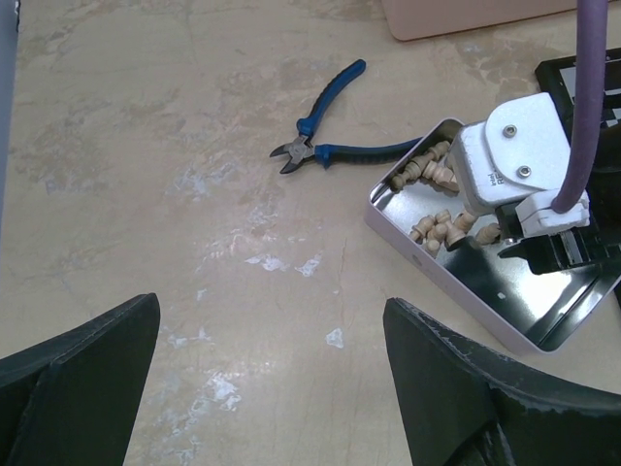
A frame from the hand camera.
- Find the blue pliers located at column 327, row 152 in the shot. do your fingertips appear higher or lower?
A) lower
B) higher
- A) lower
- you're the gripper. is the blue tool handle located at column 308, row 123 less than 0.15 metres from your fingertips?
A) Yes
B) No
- B) No
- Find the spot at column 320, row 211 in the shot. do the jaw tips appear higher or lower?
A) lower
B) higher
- A) lower
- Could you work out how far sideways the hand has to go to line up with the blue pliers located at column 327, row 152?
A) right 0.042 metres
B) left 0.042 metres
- A) right 0.042 metres
